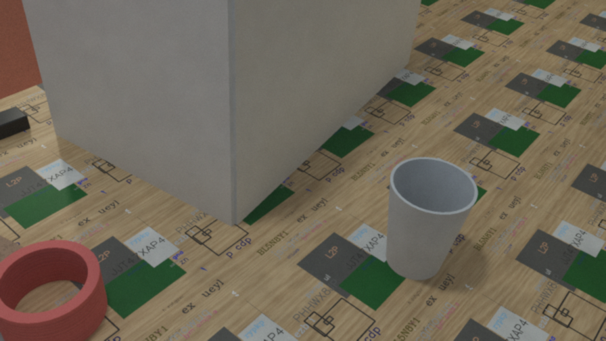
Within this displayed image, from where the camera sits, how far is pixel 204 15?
1.685 ft

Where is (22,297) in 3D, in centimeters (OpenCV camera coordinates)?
(-27.3, 12.4, 56.7)

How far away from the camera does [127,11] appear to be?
566mm

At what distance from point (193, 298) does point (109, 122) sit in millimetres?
242

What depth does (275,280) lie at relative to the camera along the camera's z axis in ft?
1.986

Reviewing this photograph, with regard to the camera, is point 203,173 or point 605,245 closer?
point 203,173

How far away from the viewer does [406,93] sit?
91.0 centimetres

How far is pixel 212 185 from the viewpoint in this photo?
0.639 m

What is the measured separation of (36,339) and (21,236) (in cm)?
16.1

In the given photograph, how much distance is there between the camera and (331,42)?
2.263 ft

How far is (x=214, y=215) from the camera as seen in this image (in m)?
0.668

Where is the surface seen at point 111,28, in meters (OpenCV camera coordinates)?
(-0.194, -0.145, 0.592)

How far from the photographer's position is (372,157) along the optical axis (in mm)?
778

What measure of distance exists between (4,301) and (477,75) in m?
0.766

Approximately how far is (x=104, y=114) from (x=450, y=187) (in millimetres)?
403

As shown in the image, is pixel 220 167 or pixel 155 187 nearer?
pixel 220 167

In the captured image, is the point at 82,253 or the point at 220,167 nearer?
the point at 82,253
